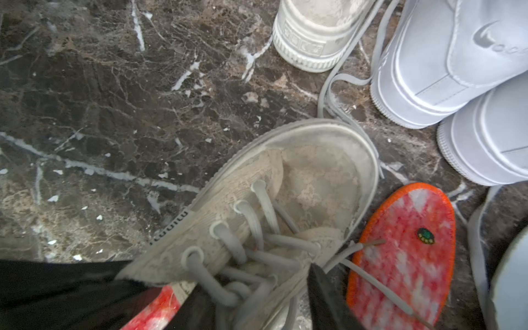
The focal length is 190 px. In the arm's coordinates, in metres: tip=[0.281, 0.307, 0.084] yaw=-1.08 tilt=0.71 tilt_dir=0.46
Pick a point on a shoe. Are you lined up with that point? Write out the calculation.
Shoe: pixel (314, 25)
Spot straight below the gripper: (259, 251)
Offset right in the image ≈ 0.042 m
Offset up in the image ≈ 0.172 m
Image right, in the arm's axes = (cos(yaw), sin(yaw)) = (cos(-1.08), sin(-1.08)) = (0.471, -0.882)
Image up, in the arm's axes = (-sin(yaw), cos(yaw)) = (0.882, 0.471)
Move = offset right × image right + offset up × image up = 0.042 × (0.471, -0.882) + 0.172 × (0.882, 0.471) = (0.171, 0.044) m
Target = tip + move = (0.281, 0.307) + (0.171, 0.044) = (0.452, 0.351) m
Length of the move = √(0.171² + 0.044²) = 0.177 m
Lined up (within 0.02 m)? 0.177 ≥ 0.02, so no
